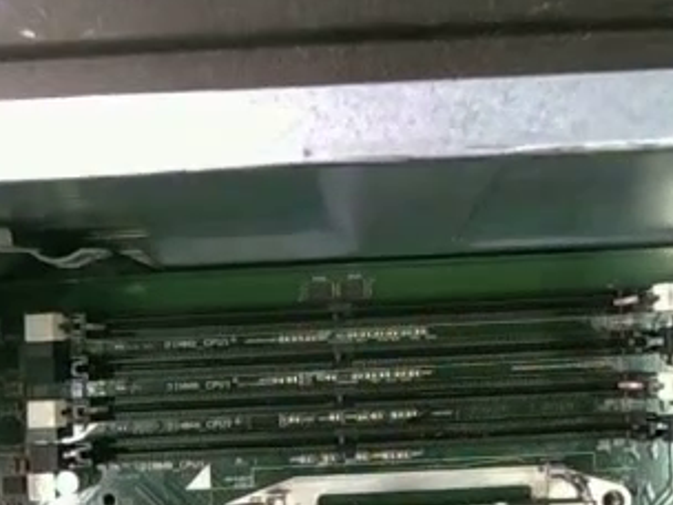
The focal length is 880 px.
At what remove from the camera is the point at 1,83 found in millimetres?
75

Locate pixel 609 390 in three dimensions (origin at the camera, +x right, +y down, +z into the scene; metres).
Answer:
(0.068, 0.034, 0.213)

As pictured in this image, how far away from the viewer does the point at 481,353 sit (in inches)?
8.52

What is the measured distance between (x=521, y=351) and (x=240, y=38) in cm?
15.8

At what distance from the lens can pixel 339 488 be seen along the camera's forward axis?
0.700ft

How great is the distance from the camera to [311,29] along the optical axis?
0.074m

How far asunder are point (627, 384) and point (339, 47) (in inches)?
6.38

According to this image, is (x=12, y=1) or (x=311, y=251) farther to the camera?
(x=311, y=251)

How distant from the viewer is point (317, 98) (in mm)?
74

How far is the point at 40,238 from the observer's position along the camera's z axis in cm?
18.9

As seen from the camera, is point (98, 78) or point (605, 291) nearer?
point (98, 78)

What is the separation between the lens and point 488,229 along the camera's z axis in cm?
18.4

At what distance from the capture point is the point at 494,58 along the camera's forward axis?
0.074 metres

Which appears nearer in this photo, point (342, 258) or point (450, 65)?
point (450, 65)

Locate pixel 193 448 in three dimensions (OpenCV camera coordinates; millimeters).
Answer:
(-36, 49, 217)

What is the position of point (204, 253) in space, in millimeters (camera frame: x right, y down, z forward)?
(-30, 1, 204)

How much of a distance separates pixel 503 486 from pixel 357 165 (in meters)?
0.156

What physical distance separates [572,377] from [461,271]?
0.038 m

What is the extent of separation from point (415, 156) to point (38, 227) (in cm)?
12.4

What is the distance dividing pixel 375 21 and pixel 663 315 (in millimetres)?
158

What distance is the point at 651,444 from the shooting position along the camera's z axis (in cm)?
21.4
